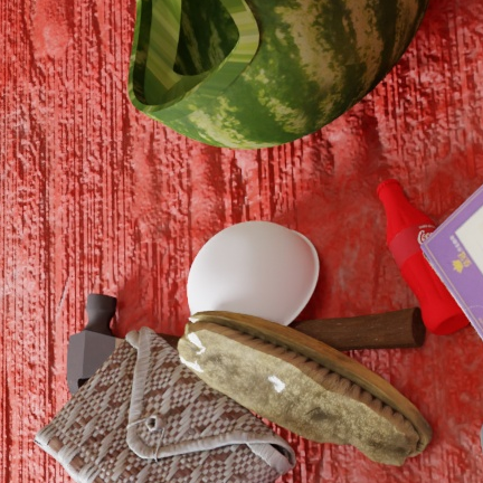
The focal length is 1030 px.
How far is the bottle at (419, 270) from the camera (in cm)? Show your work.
Edges: (392, 179), (446, 335)
Real size across the view ≈ 11.4 cm
Size in pixels = √((446 − 392)² + (335 − 179)²) = 165 px
Depth = focal length × real size ÷ size in pixels = 1030 × 11.4 ÷ 165 = 71.2 cm
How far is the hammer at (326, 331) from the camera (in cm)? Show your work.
Edges: (67, 352), (419, 309)
Real size across the view ≈ 27.5 cm
Size in pixels = √((419 − 67)² + (352 − 309)²) = 355 px
Depth = focal length × real size ÷ size in pixels = 1030 × 27.5 ÷ 355 = 79.8 cm
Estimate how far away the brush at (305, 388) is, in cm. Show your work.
Edges: (186, 325), (427, 446)
Real size across the view ≈ 18.9 cm
Size in pixels = √((427 − 186)² + (446 − 325)²) = 270 px
Depth = focal length × real size ÷ size in pixels = 1030 × 18.9 ÷ 270 = 72.1 cm
